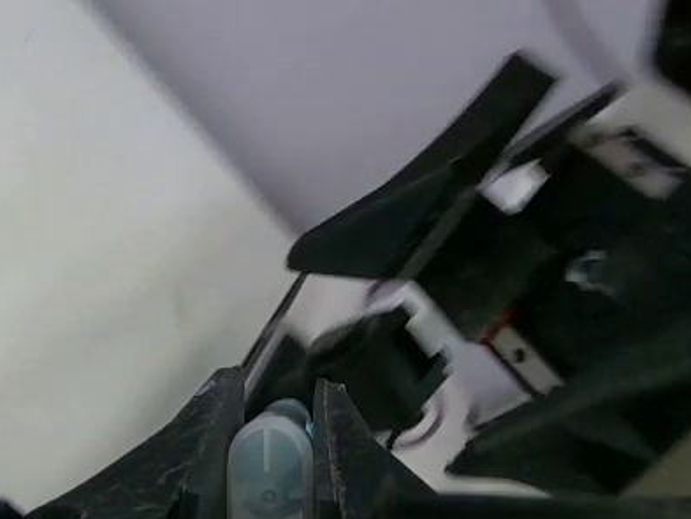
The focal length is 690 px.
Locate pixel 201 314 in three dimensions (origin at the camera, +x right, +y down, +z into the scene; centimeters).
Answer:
(-12.7, 4.8, 59.9)

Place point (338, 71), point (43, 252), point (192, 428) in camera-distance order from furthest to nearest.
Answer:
1. point (338, 71)
2. point (43, 252)
3. point (192, 428)

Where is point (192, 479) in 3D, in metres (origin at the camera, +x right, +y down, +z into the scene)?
(-0.020, 0.028, 0.086)

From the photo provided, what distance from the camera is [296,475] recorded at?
0.361 feet

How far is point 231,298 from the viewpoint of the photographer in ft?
2.127

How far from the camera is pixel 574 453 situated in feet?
0.727

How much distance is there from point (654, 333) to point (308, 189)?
0.605 metres

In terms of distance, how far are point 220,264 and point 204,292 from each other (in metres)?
0.053

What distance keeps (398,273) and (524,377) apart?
6.5 cm

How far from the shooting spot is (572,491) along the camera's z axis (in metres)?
0.231

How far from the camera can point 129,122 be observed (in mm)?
686

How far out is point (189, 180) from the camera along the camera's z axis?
27.95 inches

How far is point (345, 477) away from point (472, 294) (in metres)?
0.201

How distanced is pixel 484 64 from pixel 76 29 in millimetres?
416

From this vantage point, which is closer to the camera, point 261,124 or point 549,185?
point 549,185

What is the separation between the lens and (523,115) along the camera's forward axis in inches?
10.50

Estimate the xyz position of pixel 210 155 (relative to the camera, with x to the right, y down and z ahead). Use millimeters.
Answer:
(-151, -114, 771)

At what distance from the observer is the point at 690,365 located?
20.7 cm

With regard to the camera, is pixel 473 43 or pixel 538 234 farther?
pixel 473 43

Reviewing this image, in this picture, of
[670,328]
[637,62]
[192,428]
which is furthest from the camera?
[637,62]

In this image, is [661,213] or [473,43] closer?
[661,213]

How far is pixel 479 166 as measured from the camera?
0.890 feet

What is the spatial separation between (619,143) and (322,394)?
7.32 inches
